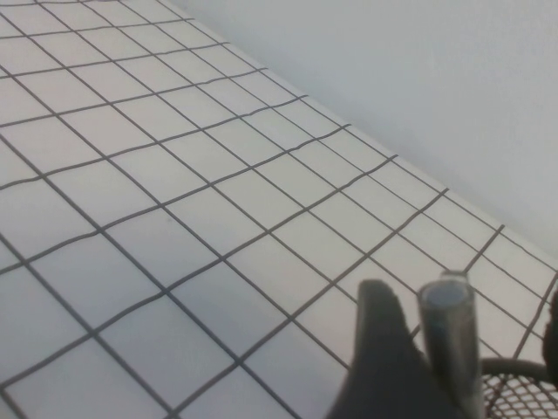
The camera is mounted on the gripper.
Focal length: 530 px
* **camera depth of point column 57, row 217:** 28 cm.
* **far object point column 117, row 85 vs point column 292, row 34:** Point column 292, row 34.
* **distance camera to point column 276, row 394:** 23 cm.
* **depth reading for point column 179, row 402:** 22 cm.
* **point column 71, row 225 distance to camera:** 28 cm.
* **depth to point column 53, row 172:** 31 cm.
